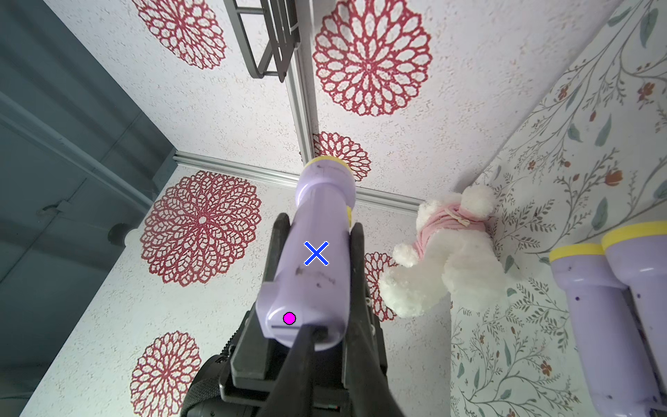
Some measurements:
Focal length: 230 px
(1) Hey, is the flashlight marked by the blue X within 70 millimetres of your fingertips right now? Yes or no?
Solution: yes
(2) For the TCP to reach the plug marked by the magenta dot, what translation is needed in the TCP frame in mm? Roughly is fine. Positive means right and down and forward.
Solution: -16, -13, -2
